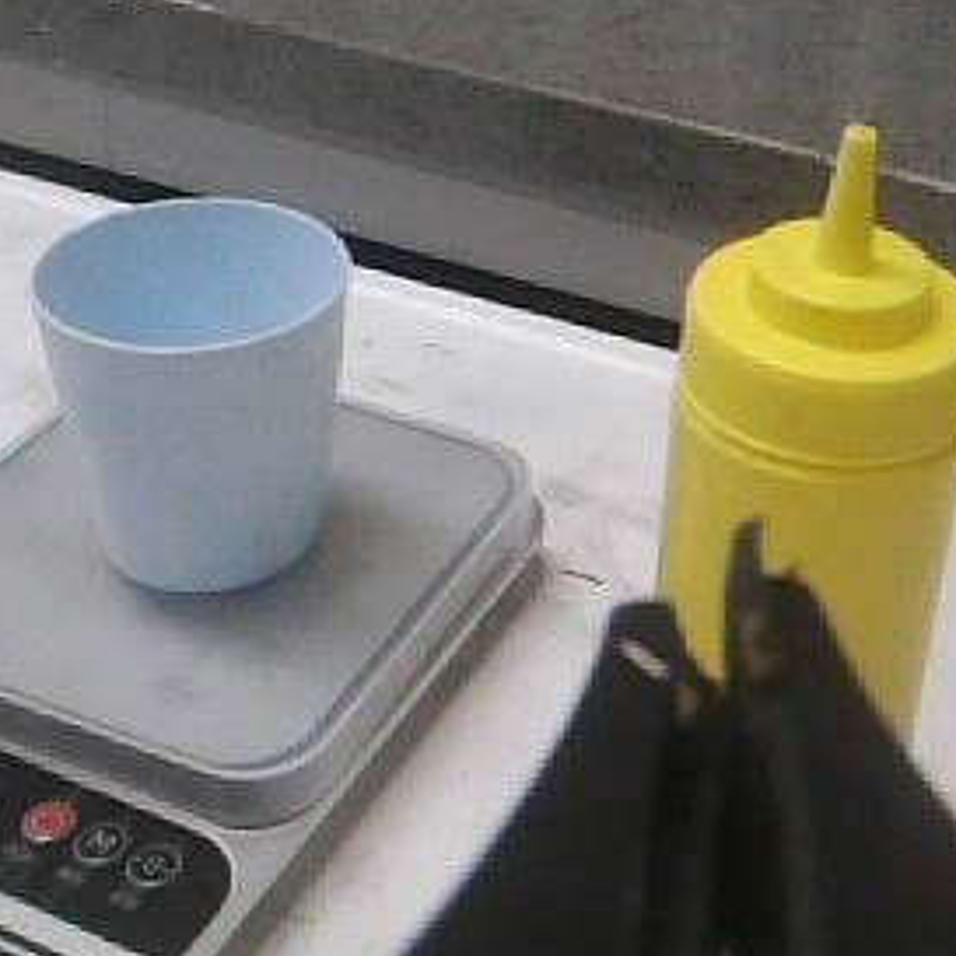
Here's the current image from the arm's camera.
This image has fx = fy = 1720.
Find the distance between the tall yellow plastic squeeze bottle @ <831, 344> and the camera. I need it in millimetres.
348
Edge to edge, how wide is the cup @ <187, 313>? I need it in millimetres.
64
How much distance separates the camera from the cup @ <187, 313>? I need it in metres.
0.452
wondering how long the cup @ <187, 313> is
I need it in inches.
3.9
